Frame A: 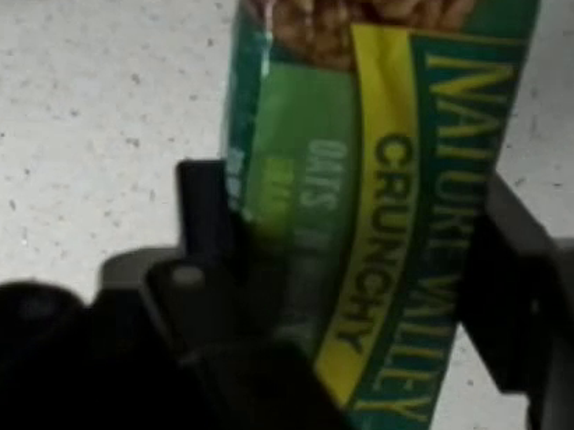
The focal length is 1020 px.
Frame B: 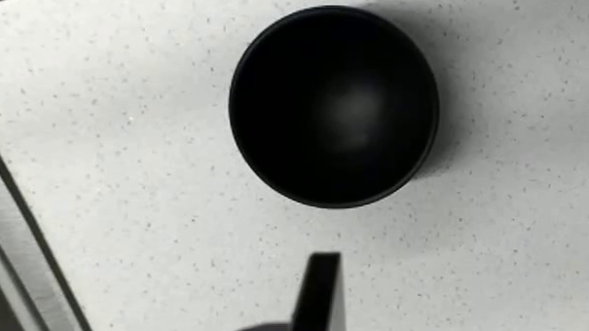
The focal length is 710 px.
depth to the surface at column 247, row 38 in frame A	140 mm.
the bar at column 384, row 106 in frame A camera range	140 mm.
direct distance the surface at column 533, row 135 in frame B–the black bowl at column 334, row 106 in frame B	137 mm.
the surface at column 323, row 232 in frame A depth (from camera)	148 mm.
